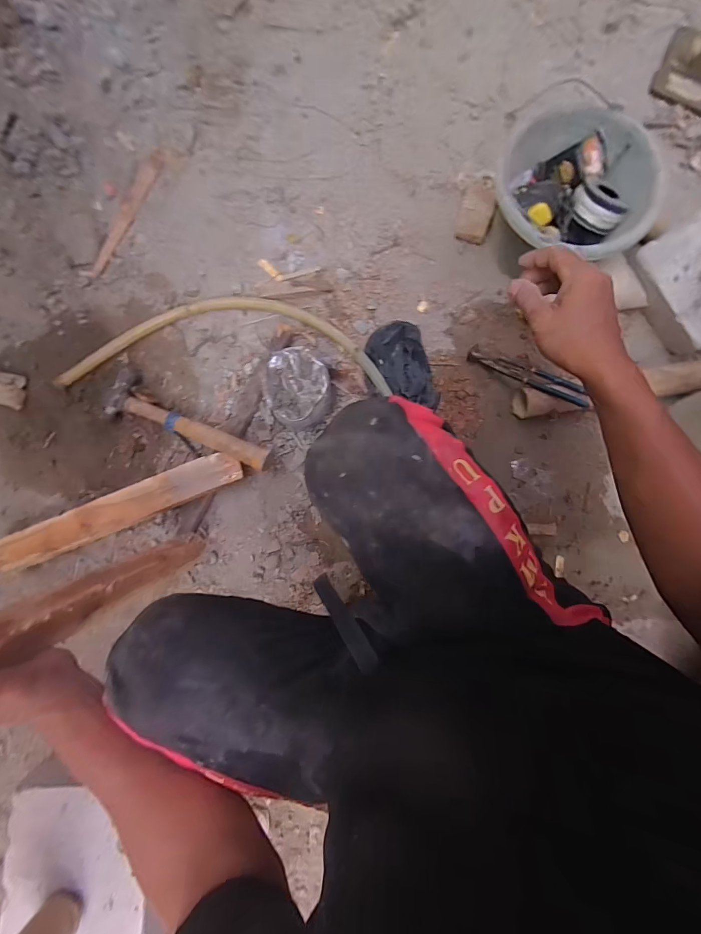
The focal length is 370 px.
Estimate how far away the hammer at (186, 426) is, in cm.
64.5
